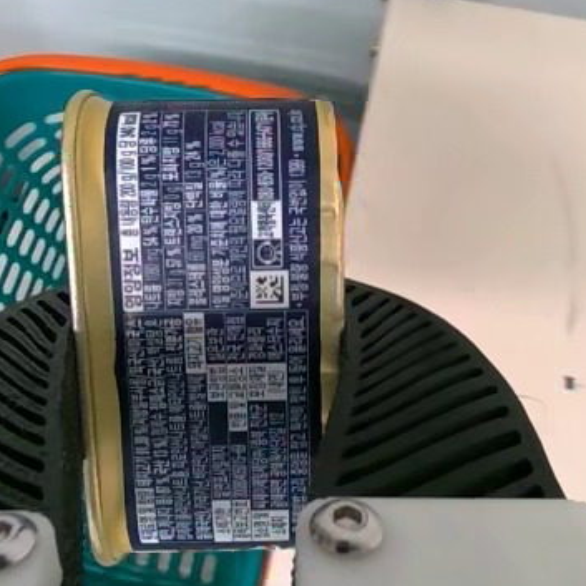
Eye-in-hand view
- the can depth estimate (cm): 11.1
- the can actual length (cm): 8.2
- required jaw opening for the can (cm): 4.7
